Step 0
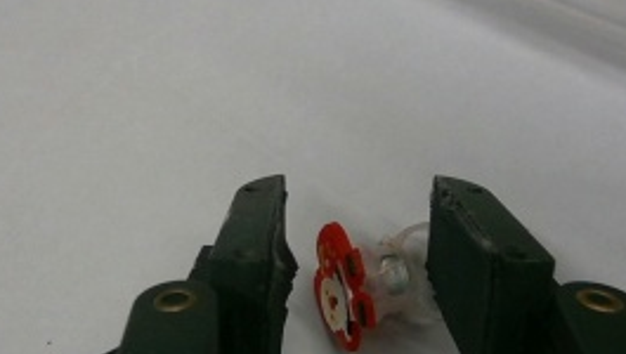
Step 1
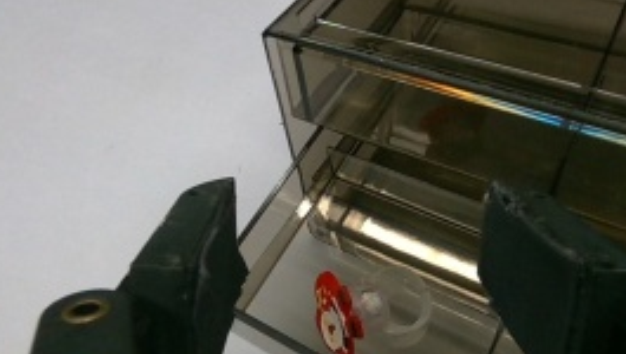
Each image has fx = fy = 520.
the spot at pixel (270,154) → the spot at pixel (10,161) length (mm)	142
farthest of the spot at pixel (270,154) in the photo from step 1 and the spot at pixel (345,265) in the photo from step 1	spot at pixel (270,154) in the photo from step 1
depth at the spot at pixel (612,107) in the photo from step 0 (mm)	125
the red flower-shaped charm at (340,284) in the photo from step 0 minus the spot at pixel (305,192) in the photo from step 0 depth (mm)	-46
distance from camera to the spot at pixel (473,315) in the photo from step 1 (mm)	187
